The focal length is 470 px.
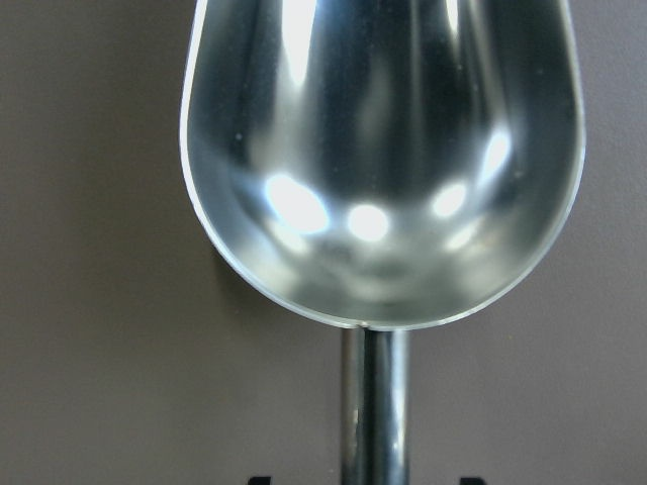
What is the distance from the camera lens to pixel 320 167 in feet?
0.48

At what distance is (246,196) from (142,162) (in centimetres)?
4.7

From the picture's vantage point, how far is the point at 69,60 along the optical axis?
5.95 inches

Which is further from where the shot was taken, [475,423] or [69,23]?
[475,423]

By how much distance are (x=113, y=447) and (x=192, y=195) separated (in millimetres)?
116

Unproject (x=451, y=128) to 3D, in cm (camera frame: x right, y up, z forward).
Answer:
(4.0, 3.6, 14.9)

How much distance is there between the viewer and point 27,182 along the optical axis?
0.16m

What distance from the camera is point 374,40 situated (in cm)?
14.7

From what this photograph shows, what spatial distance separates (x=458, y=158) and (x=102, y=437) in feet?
0.54

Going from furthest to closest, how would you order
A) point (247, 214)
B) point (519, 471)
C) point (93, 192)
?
point (519, 471) > point (93, 192) > point (247, 214)

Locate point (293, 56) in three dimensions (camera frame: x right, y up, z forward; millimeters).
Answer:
(-9, 56, 141)

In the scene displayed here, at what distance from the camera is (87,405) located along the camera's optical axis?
17.4 centimetres

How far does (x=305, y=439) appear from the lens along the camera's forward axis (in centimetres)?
17.7

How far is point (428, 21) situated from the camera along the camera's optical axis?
0.14 meters

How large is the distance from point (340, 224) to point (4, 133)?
116 mm

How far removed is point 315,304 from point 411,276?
3.1cm

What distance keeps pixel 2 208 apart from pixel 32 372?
6.1 centimetres

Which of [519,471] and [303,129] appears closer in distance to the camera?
[303,129]

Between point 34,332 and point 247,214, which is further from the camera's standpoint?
point 34,332

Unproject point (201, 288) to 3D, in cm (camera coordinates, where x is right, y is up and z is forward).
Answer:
(-4.4, -1.7, 16.5)

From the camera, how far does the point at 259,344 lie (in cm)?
16.9

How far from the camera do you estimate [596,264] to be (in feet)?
0.54

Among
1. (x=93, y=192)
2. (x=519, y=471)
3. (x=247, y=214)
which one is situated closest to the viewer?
(x=247, y=214)
